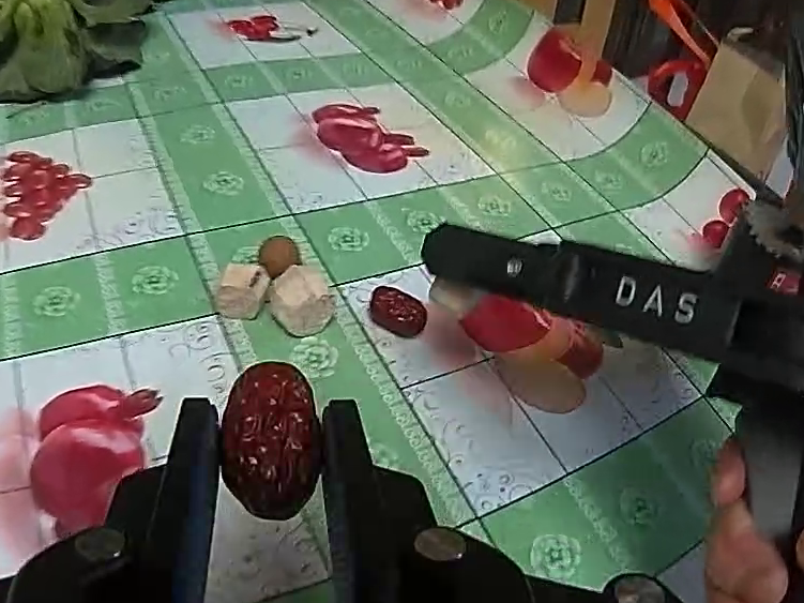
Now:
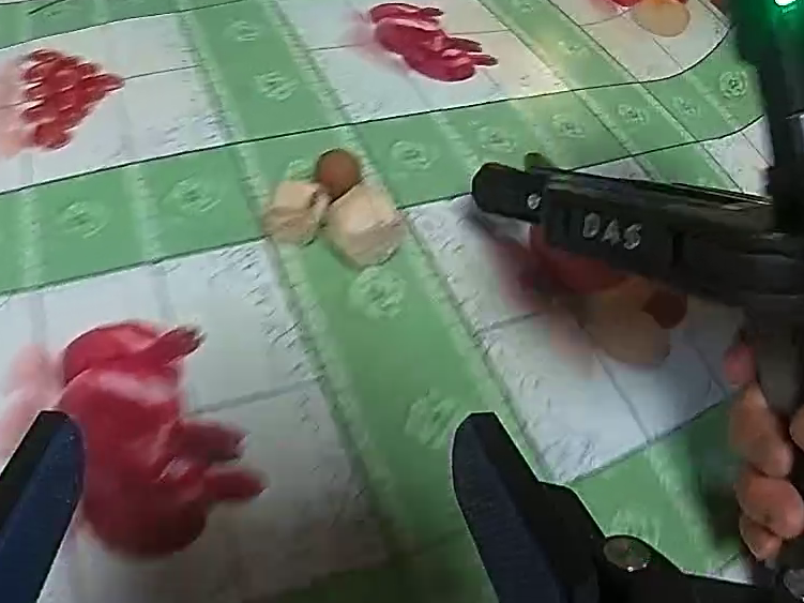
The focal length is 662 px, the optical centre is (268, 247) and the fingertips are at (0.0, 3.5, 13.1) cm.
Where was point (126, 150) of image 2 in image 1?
[94, 241]
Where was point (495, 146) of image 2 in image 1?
[423, 228]
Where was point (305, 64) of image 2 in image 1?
[253, 163]
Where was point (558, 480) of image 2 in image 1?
[478, 510]
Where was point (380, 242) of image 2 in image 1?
[315, 314]
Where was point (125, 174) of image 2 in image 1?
[93, 261]
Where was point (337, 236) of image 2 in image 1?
[278, 311]
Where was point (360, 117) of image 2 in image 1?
[301, 208]
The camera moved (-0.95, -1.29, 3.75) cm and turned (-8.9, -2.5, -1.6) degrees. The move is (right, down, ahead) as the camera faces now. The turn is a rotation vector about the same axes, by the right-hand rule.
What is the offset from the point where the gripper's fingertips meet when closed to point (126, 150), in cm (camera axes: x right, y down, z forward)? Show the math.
In image 1: (94, 241)
Lens distortion: too large to triangulate
Estimated depth ≈ 29.3 cm
Right of the camera ≈ -6.4 cm
Down from the camera ≈ -4.4 cm
From the fingertips = (right, down, depth) - fingertips = (-6.4, -4.4, 29.3) - (0.0, 3.5, 13.1) = (-6.4, -7.9, 16.2) cm
Between the fingers? no
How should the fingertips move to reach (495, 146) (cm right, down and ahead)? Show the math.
In image 1: (423, 228)
Lens distortion: too large to triangulate
Estimated depth ≈ 30.2 cm
Right of the camera ≈ 10.9 cm
Down from the camera ≈ -4.9 cm
From the fingertips = (right, down, depth) - fingertips = (10.9, -4.9, 30.2) - (0.0, 3.5, 13.1) = (10.9, -8.4, 17.1) cm
Between the fingers? no
